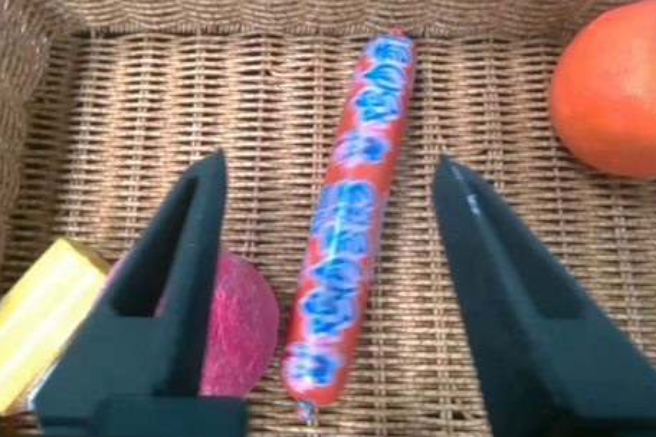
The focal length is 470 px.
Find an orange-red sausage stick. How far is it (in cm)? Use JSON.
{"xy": [351, 217], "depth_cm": 19.8}
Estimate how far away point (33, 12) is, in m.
0.22
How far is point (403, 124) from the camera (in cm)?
21.8
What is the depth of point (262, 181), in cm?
23.1
